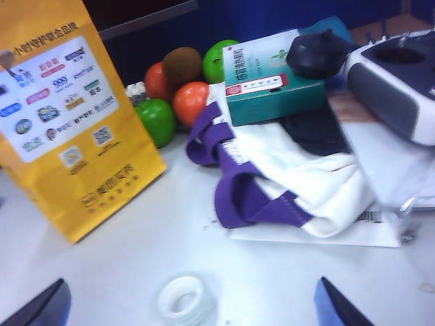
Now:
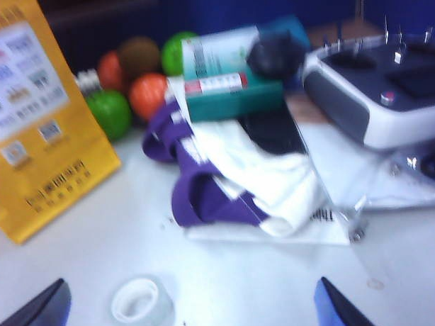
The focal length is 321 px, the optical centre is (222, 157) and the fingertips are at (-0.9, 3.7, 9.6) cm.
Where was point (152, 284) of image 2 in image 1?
[196, 281]
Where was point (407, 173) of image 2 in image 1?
out of view
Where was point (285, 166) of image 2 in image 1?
[329, 166]
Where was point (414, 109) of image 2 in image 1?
out of view
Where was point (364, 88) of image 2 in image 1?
[412, 83]
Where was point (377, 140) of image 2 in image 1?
[428, 136]
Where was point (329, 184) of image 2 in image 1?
[377, 183]
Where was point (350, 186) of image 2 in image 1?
[399, 185]
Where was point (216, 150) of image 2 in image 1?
[257, 151]
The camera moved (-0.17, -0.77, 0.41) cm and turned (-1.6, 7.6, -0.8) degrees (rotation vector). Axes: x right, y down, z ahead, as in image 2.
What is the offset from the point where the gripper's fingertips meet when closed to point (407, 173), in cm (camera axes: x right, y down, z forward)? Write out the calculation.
Match in image 1: out of view, so can't triangulate
Depth ≈ 27.9 cm
Right of the camera ≈ 15.8 cm
Down from the camera ≈ 1.3 cm
From the fingertips = (right, down, depth) - fingertips = (15.8, 1.3, 27.9) - (-0.9, 3.7, 9.6) = (16.7, -2.4, 18.3) cm
Between the fingers? no
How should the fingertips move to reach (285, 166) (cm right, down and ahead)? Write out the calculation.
Match in image 1: (329, 166)
Lens distortion: small
Corrected for the turn = (329, 166) rotated by (1.6, -7.6, 0.8) degrees = (283, 158)
Parallax in y = 158 - 166 = -8 px, too small to triangulate
Depth ≈ 31.3 cm
Right of the camera = (x - centre x) * depth / focal length = (285 - 222) * 31.3 / 321 = 6.1 cm
Down from the camera = (y - centre y) * depth / focal length = (166 - 157) * 31.3 / 321 = 0.9 cm
From the fingertips = (right, down, depth) - fingertips = (6.1, 0.9, 31.3) - (-0.9, 3.7, 9.6) = (7.0, -2.8, 21.7) cm
Between the fingers? no
